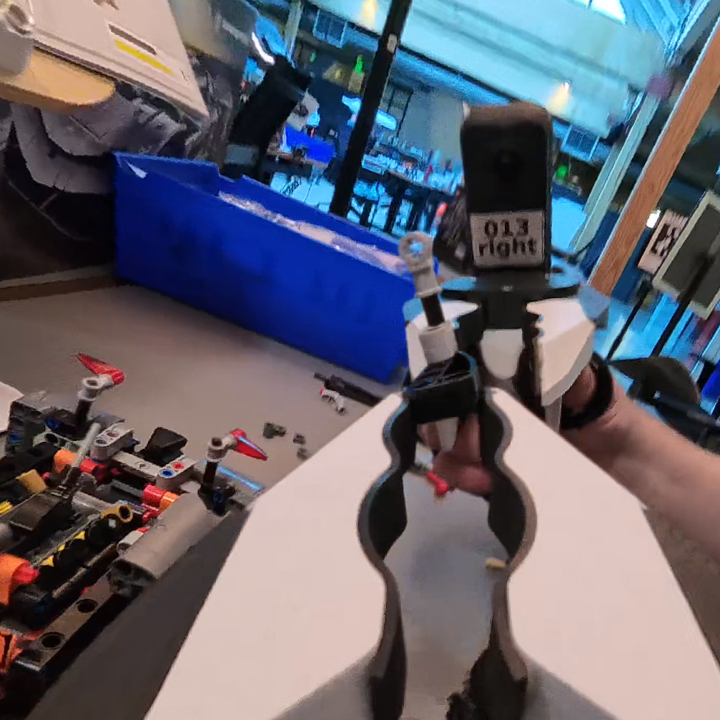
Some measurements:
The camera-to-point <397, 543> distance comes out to 32.4 centimeters.
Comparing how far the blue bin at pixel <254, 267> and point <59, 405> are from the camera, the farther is the blue bin at pixel <254, 267>.
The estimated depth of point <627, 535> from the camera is 8.0 centimeters.
